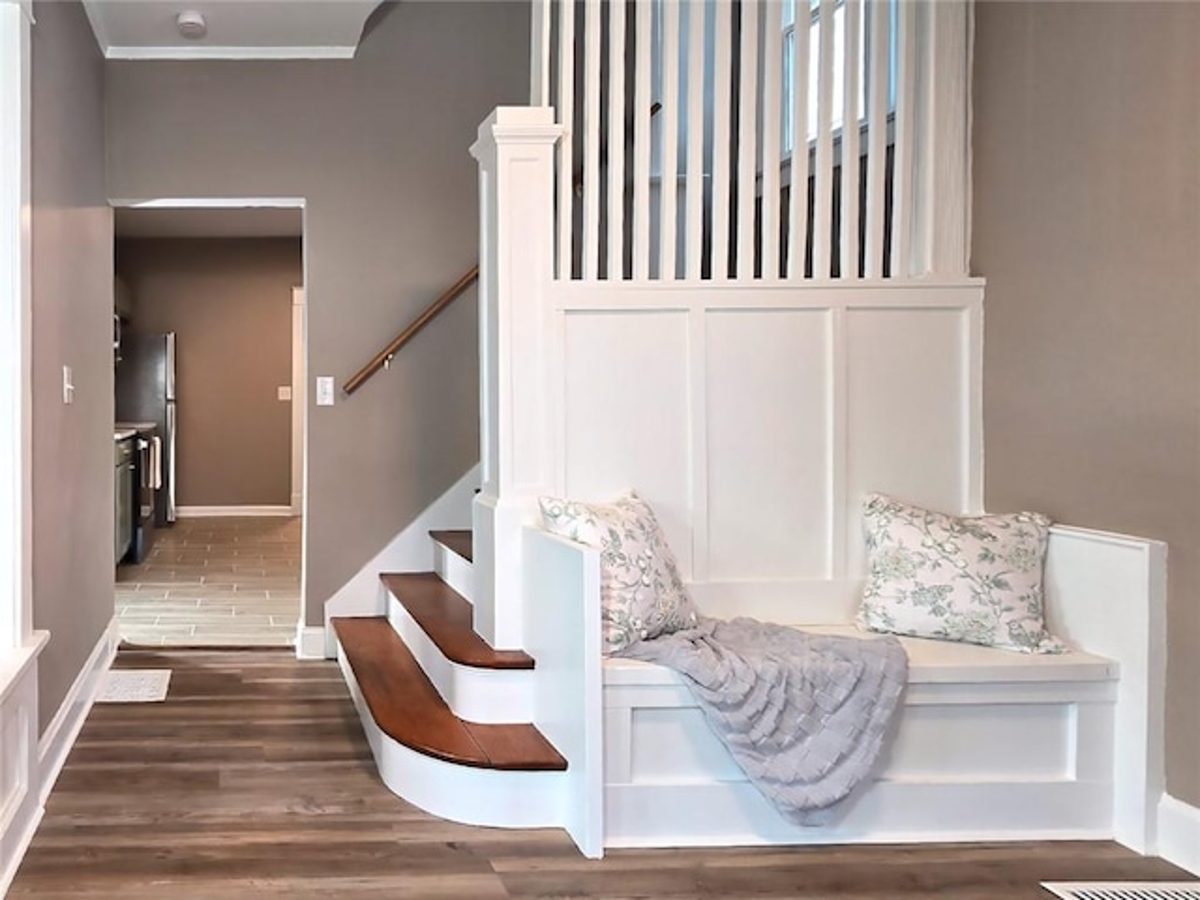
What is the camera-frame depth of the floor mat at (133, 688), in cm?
380.3
